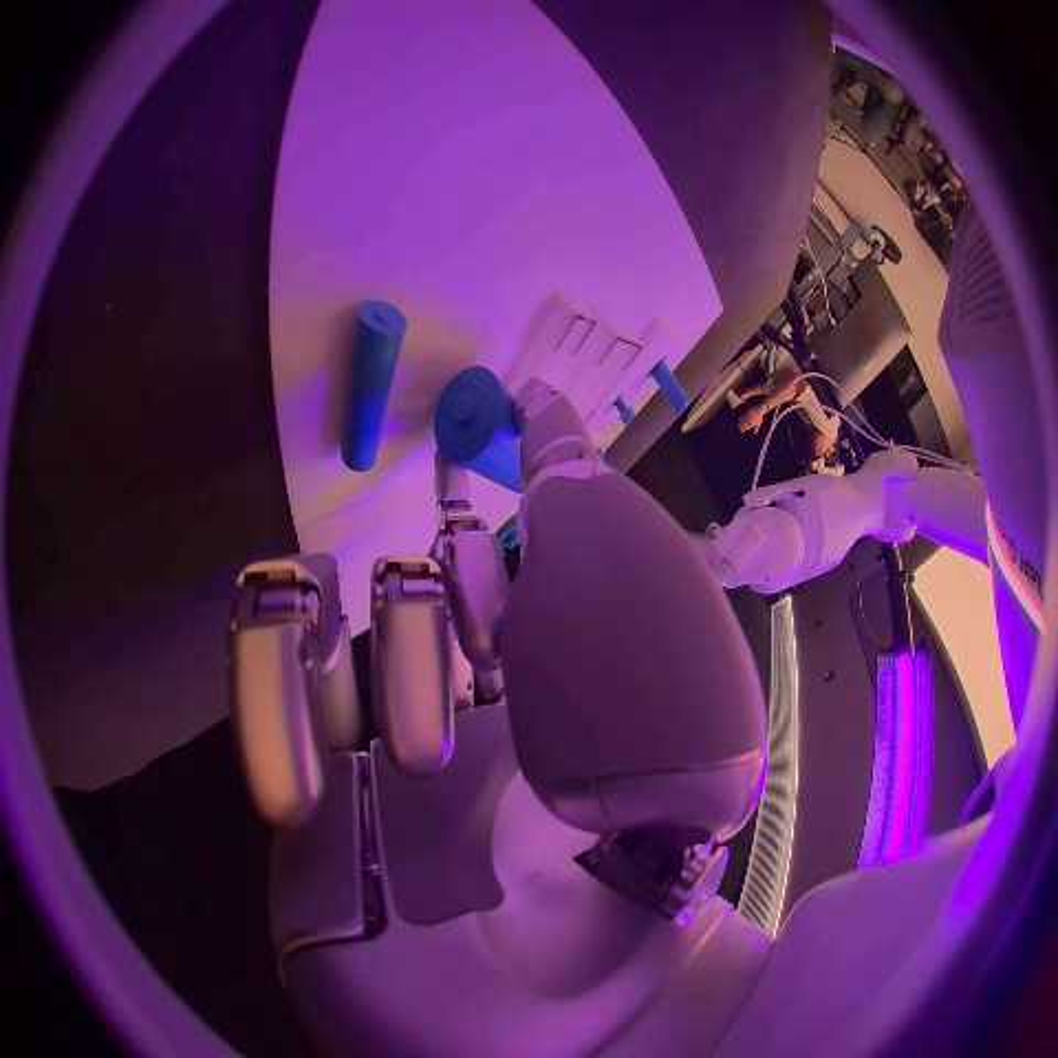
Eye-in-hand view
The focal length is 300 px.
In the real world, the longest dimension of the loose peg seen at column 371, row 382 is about 0.048 metres.
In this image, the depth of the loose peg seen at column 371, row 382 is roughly 0.076 metres.
